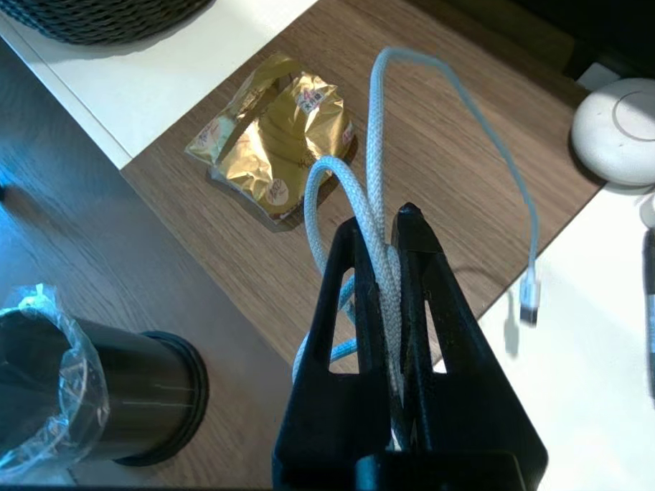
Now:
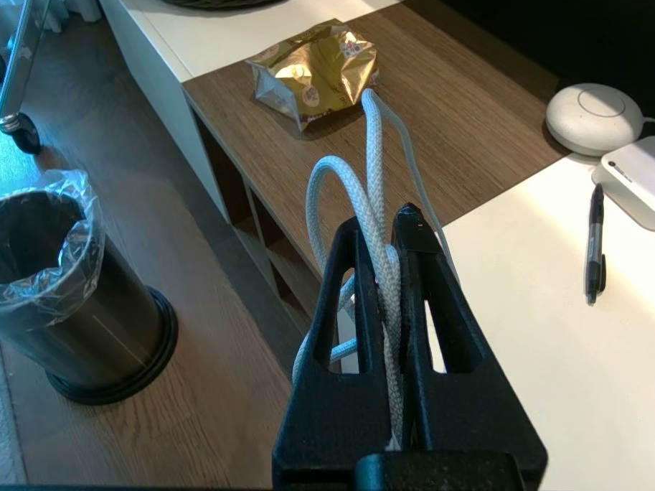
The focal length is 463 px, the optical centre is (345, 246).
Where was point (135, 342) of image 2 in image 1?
[168, 409]
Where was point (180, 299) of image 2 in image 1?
[199, 337]
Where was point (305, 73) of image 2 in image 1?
[262, 162]
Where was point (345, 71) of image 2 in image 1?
[310, 133]
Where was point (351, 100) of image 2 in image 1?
hidden
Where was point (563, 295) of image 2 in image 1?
[621, 394]
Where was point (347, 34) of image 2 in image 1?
[301, 80]
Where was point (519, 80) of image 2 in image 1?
[528, 71]
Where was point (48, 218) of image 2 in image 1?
[35, 328]
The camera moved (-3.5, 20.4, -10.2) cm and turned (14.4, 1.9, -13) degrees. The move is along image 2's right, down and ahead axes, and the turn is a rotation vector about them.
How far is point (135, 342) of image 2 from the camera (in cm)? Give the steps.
Match in image 1: (168, 409)
Lens distortion: small
Corrected for the turn = (168, 409) rotated by (-14.4, -1.9, 13) degrees = (76, 503)
Shift in y = 503 - 342 = 161 px
Pixels from centre = 503 - 246 = 257 px
Depth = (focal length × move down - pixels from centre × move ahead) / shift = (463 × 20.4 - 257 × (-10.2)) / 161 = (9445.2 - (-2621.4)) / 161 = 12066.6 / 161 = 74.9 cm
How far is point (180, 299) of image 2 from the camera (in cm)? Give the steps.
Match in image 1: (199, 337)
Lens distortion: small
Corrected for the turn = (199, 337) rotated by (-14.4, -1.9, 13) degrees = (138, 426)
Shift in y = 426 - 299 = 127 px
Pixels from centre = 426 - 246 = 180 px
Depth = (focal length × move down - pixels from centre × move ahead) / shift = (463 × 20.4 - 180 × (-10.2)) / 127 = (9445.2 - (-1836)) / 127 = 11281.2 / 127 = 88.8 cm
